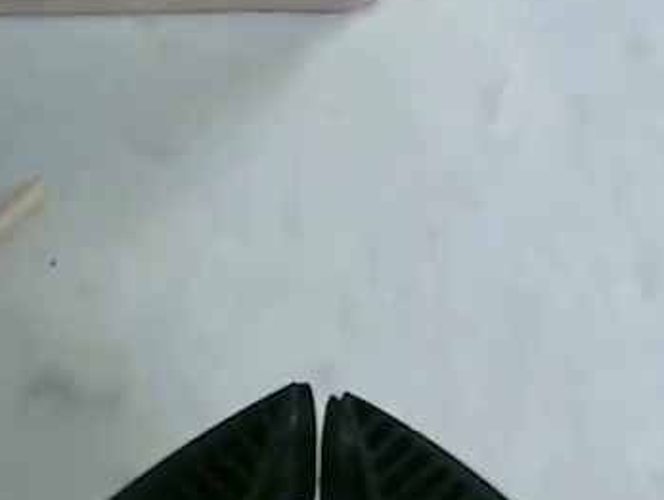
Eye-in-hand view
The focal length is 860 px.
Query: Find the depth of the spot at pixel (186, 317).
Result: Somewhere near 238 millimeters.
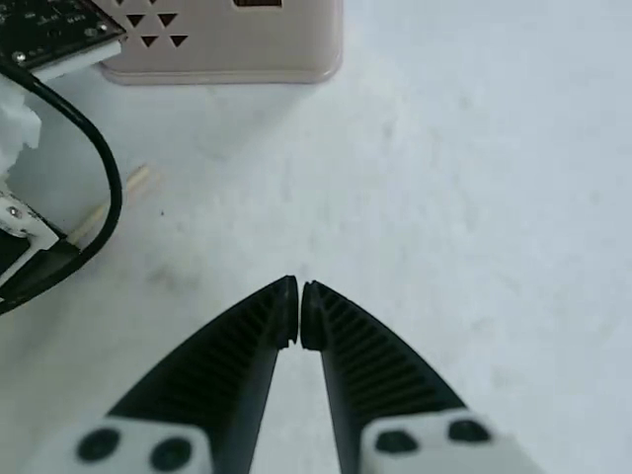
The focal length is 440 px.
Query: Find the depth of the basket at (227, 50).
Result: Somewhere near 235 millimeters.
